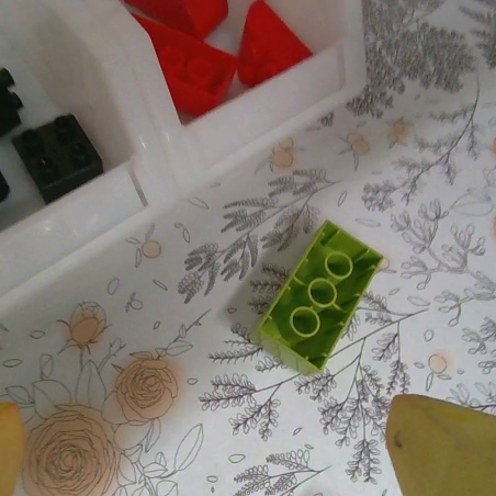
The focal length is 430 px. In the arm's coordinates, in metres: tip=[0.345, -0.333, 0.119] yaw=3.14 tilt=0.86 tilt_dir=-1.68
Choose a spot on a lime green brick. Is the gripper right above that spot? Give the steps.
Lime green brick: at (301, 328)
Going straight down, the gripper lands at: (178, 433)
Offset right in the picture: about 0.053 m
Offset up in the picture: about 0.041 m
Picture right, in the arm's axes = (cos(yaw), sin(yaw)) = (cos(3.14), sin(3.14)) = (-1.000, 0.002)
Picture up, in the arm's axes = (-sin(yaw), cos(yaw)) = (-0.002, -1.000)
Move = offset right * picture right + offset up * picture up = 0.053 * (-1.000, 0.002) + 0.041 * (-0.002, -1.000) = (-0.053, -0.041) m
New position = tip + move = (0.345, -0.333) + (-0.053, -0.041) = (0.292, -0.374) m
Distance to move = sqrt((-0.053)^2 + (-0.041)^2) = 0.067 m
Lined up (within 0.02 m)? 0.067 >= 0.02, so no
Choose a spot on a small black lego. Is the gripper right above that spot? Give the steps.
Small black lego: at (59, 158)
Going straight down, the gripper lands at: (178, 433)
Offset right in the picture: about -0.057 m
Offset up in the picture: about 0.117 m
Picture right, in the arm's axes = (cos(yaw), sin(yaw)) = (cos(3.14), sin(3.14)) = (-1.000, 0.002)
Picture up, in the arm's axes = (-sin(yaw), cos(yaw)) = (-0.002, -1.000)
Move = offset right * picture right + offset up * picture up = -0.057 * (-1.000, 0.002) + 0.117 * (-0.002, -1.000) = (0.057, -0.117) m
New position = tip + move = (0.345, -0.333) + (0.057, -0.117) = (0.402, -0.450) m
Distance to move = sqrt(0.057^2 + (-0.117)^2) = 0.130 m
Lined up (within 0.02 m)? 0.130 >= 0.02, so no
